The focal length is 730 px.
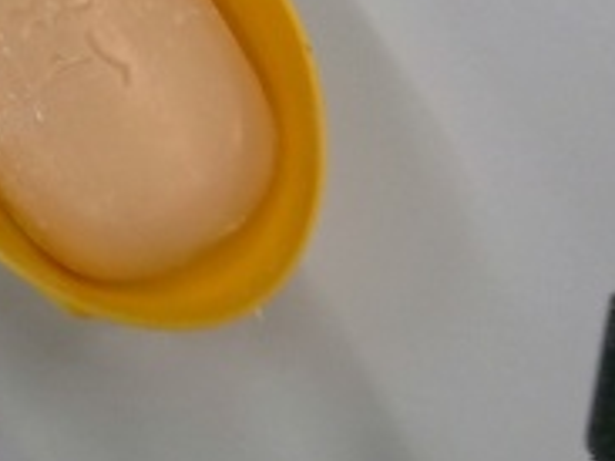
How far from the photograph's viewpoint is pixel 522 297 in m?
0.178

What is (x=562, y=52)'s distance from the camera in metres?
0.198

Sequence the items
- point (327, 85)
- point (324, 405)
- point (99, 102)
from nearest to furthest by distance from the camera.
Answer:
point (99, 102) < point (324, 405) < point (327, 85)

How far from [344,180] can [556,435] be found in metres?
0.077

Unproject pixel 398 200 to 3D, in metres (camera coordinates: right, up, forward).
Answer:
(0.022, 0.007, 0.183)

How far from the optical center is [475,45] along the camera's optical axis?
0.197m

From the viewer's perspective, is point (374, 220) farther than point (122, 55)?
Yes

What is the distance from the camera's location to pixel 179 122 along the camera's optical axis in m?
0.147

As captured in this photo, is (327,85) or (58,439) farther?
(327,85)

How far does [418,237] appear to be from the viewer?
0.181 m

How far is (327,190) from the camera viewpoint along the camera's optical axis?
183mm

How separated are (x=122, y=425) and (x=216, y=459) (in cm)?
2.3

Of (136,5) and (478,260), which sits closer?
(136,5)

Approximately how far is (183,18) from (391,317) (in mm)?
82

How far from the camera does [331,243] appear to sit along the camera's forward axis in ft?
0.588

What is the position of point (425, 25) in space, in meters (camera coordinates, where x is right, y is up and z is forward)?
(0.030, 0.053, 0.198)

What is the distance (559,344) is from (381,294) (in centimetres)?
4.3

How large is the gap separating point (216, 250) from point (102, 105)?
37mm

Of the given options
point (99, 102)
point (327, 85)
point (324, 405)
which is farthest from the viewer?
point (327, 85)

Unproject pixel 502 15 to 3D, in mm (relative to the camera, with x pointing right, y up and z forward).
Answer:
(50, 55, 200)

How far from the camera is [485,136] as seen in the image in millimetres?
190

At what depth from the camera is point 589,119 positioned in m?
0.193
